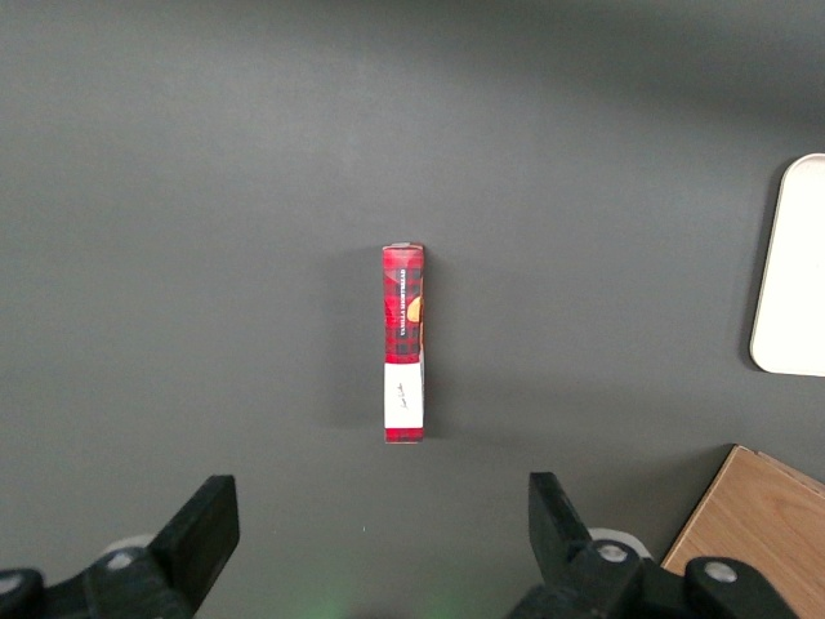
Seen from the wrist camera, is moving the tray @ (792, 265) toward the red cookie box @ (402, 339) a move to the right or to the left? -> Left
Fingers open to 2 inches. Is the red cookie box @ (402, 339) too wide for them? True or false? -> False
